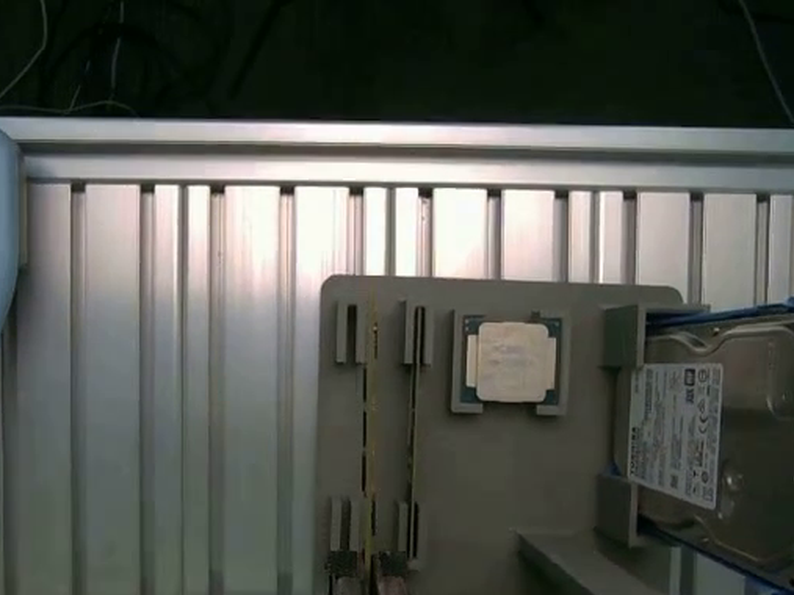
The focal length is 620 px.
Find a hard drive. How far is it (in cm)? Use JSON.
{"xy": [725, 421], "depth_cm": 25.1}
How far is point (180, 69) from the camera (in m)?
1.157
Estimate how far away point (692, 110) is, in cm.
119.9
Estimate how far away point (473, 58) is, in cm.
117.0
